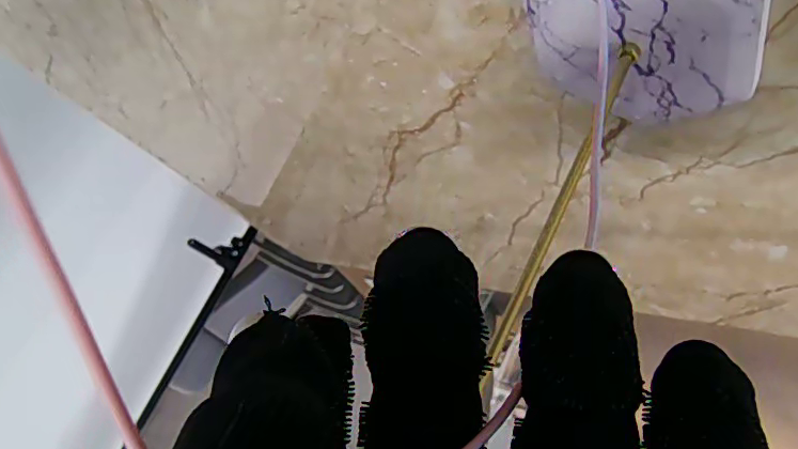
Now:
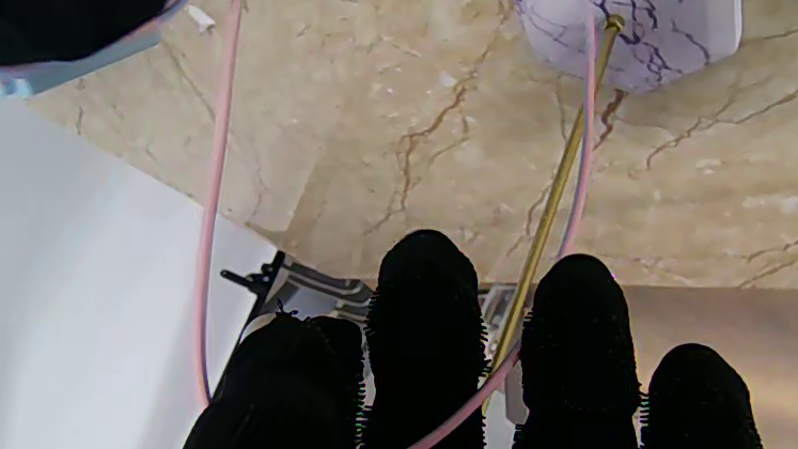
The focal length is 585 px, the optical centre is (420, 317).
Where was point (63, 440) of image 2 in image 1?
[6, 395]
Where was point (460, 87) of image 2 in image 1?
[458, 91]
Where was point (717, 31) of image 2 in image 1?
[735, 75]
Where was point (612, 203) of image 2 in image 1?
[599, 227]
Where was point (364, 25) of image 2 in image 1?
[363, 12]
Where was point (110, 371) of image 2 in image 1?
[62, 328]
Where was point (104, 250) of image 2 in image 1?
[66, 202]
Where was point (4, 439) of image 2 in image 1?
out of view
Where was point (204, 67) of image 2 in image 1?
[187, 32]
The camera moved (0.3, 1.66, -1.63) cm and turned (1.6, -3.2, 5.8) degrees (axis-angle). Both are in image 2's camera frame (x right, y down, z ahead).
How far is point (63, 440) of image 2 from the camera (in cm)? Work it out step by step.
Match in image 1: (6, 395)
Lens distortion: small
With the camera's turn undone = (6, 395) rotated by (-1.6, 3.2, -5.8) degrees = (62, 447)
Disparity in y = 447 − 440 = 7 px, too small to triangulate
Estimated depth ≈ 149.2 cm
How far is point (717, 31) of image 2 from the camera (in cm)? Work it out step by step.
Match in image 1: (735, 75)
Lens distortion: small
With the camera's turn undone = (735, 75) rotated by (-1.6, 3.2, -5.8) degrees = (748, 54)
Disparity in x = 748 − 717 = 31 px
Pixels from centre = 748 − 420 = 328 px
Depth = (focal length × move right − pixels from centre × move ahead) / disparity = (585 × 0.3 − 328 × (-1.63)) / 31 = (175.5 − (-534.64)) / 31 = 710.14 / 31 = 22.9 cm
